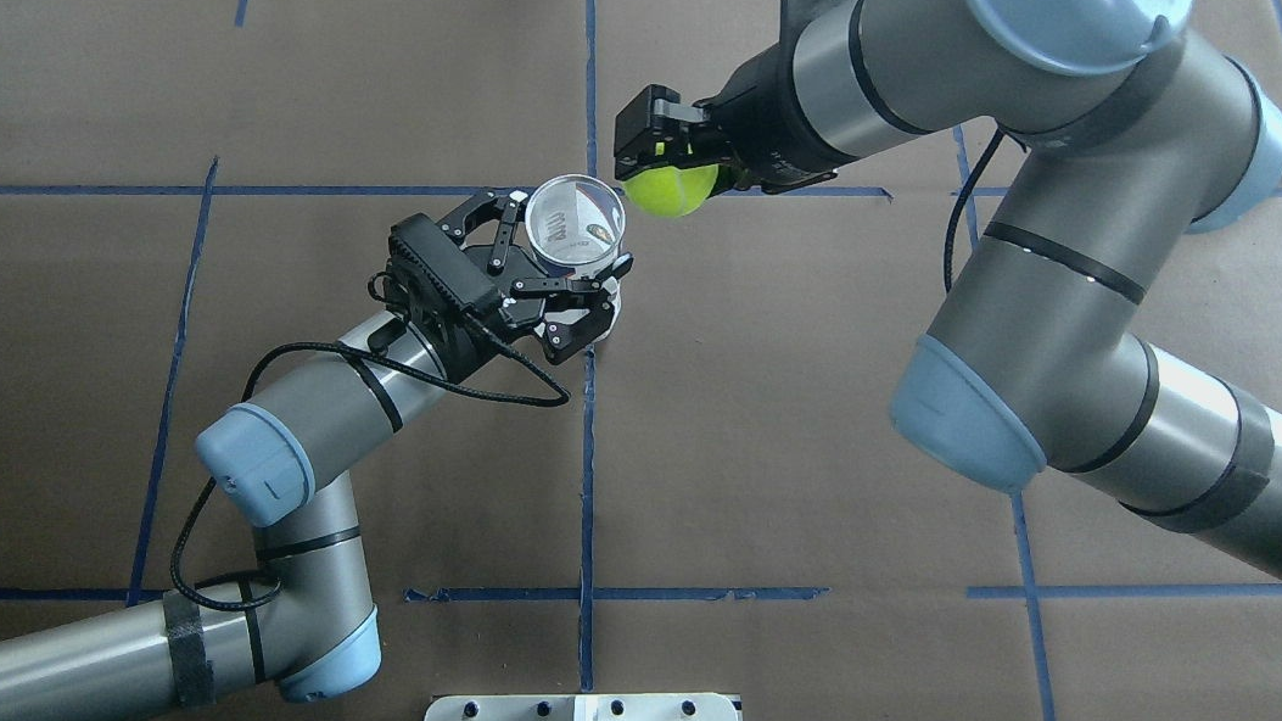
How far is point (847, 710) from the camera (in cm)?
72.6
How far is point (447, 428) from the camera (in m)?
0.810
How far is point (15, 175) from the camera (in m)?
0.894
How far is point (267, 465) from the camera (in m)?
0.520
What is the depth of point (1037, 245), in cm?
37.8
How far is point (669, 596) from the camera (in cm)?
75.8
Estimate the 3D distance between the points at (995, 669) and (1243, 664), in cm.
21.9
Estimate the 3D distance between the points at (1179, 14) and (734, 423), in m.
0.559
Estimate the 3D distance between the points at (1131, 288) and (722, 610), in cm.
49.3
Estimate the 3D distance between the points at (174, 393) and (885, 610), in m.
0.691
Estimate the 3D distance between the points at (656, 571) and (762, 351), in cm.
23.2
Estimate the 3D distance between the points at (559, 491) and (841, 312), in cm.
33.1
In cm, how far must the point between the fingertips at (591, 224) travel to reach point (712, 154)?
19.8
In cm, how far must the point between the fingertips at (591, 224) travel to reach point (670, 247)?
20.9
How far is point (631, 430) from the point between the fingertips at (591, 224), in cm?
22.6
